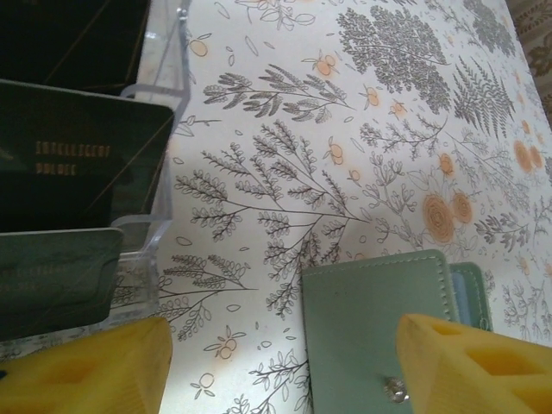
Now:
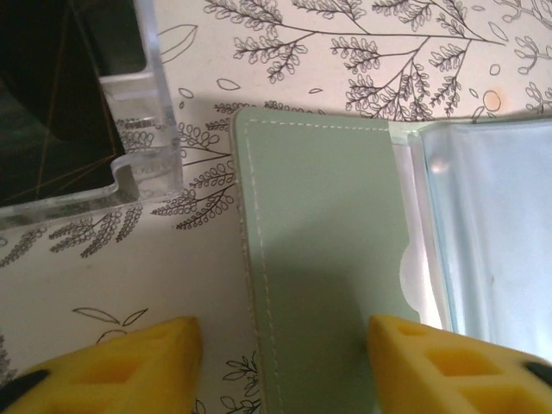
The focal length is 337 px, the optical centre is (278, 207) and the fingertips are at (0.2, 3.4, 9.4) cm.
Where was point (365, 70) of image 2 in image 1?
[279, 235]
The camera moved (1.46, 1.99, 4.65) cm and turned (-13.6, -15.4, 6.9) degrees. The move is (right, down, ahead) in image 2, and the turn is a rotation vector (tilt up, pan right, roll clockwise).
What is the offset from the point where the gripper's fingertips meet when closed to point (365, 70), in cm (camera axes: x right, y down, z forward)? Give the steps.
Match in image 1: (279, 235)
Lens distortion: small
Without the rotation = (279, 235) rotated by (13.6, 15.4, -6.9) degrees = (371, 148)
Parallax in y = 148 − 70 = 78 px
Pixels from centre = 148 − 207 = -59 px
Depth = (focal length × move down − pixels from centre × move ahead) / parallax = (337 × 1.99 − (-59) × 4.65) / 78 = (670.63 − (-274.35)) / 78 = 944.98 / 78 = 12.1 cm
Right of the camera = (x − centre x) × depth / focal length = (365 − 278) × 12.1 / 337 = 3.1 cm
Down from the camera = (y − centre y) × depth / focal length = (70 − 207) × 12.1 / 337 = -4.9 cm
From the fingertips = (right, down, depth) − fingertips = (3.1, -4.9, 12.1) − (0.2, 3.4, 9.4) = (2.9, -8.3, 2.7) cm
Between the fingers? no
